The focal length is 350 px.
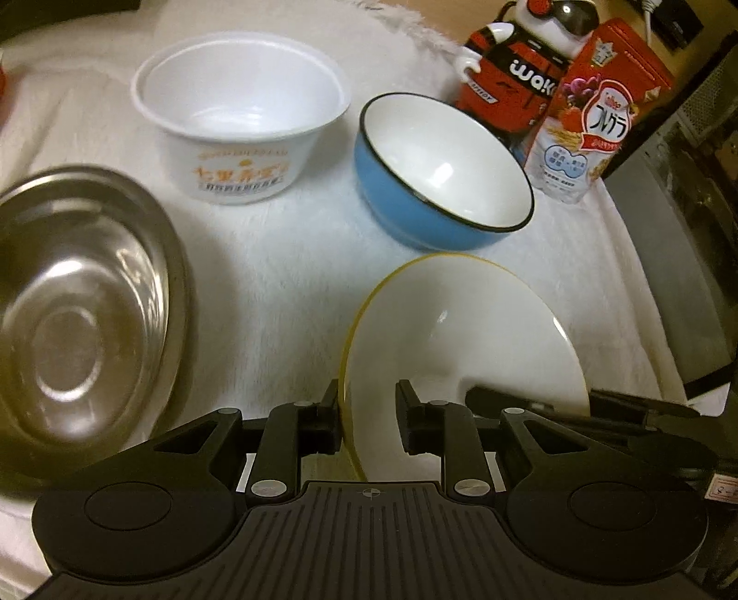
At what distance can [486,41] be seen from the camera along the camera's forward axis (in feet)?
0.847

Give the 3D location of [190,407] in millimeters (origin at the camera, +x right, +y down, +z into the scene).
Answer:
(-95, 56, 161)

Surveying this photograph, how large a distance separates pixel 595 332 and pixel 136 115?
0.487 m

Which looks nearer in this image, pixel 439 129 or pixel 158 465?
pixel 158 465

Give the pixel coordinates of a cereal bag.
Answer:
(596, 124)

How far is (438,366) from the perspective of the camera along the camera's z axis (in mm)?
199

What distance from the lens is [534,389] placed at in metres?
0.187

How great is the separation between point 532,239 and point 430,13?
30.1cm

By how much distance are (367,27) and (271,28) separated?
110 mm

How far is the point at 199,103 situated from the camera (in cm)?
23.5

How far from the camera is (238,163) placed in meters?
0.177

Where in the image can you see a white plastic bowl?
(240, 115)

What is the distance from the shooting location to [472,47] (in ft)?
0.880

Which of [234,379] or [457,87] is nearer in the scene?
[234,379]

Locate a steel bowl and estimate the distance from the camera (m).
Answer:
(83, 323), 0.148 m

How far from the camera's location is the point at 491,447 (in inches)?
3.59

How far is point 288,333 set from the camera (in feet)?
0.656

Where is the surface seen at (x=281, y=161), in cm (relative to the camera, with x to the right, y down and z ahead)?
(-5.3, -8.6, 19.4)

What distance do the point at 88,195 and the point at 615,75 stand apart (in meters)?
0.485

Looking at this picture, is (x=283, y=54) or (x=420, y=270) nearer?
(x=420, y=270)
